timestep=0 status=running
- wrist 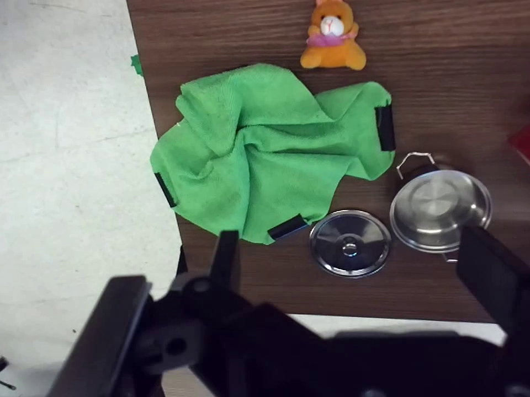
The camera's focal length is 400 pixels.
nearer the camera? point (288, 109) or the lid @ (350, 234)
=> point (288, 109)
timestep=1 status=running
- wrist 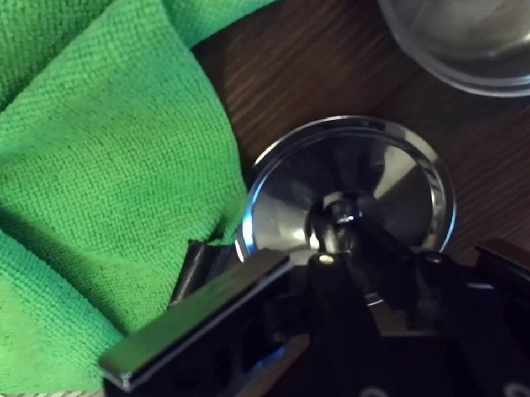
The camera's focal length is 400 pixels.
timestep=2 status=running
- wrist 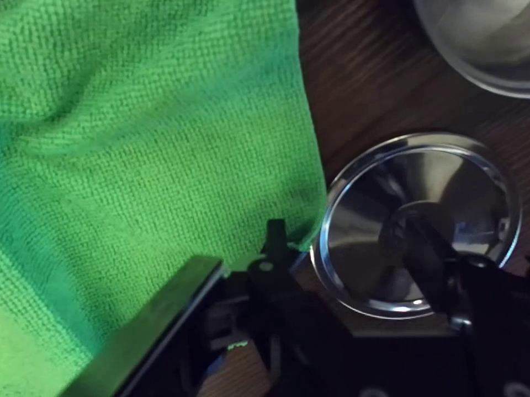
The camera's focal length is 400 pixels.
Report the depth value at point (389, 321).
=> about 21.0 cm
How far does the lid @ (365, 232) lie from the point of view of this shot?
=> about 18.0 cm
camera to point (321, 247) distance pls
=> about 18.3 cm
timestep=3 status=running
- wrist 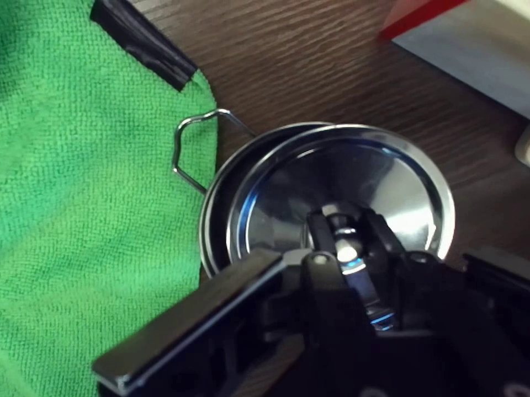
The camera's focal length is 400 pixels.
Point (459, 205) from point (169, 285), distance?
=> about 15.9 cm
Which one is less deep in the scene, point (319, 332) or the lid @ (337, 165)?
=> point (319, 332)
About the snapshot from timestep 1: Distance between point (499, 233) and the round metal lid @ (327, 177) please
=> about 9.0 cm
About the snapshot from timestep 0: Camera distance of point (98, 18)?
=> about 109.7 cm
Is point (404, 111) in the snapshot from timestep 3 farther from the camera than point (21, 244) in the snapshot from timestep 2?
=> yes
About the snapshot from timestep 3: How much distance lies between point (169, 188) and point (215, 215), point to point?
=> about 3.6 cm
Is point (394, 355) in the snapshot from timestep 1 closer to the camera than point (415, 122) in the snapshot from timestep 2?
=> yes
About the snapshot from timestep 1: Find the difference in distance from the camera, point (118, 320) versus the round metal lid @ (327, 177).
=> about 3.7 cm
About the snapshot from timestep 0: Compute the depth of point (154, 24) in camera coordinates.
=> about 41.1 cm
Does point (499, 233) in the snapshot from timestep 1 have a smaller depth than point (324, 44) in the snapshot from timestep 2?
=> no
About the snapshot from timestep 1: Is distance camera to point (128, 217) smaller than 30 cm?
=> yes
